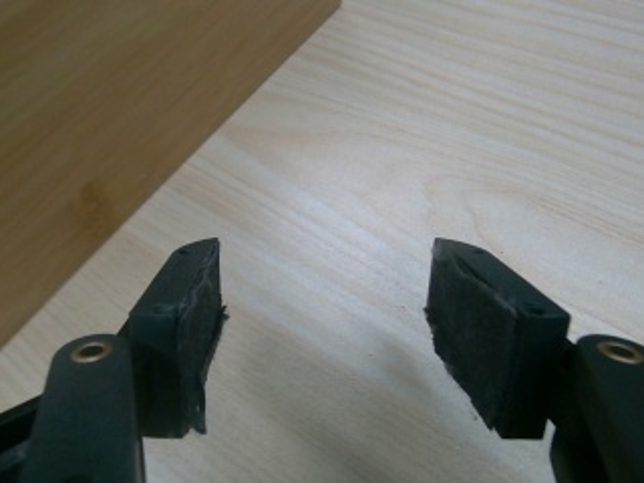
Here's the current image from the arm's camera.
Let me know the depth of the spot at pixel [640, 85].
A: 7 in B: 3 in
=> A
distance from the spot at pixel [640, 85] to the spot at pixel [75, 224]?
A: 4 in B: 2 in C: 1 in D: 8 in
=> D
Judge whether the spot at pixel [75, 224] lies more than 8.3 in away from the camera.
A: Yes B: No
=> B
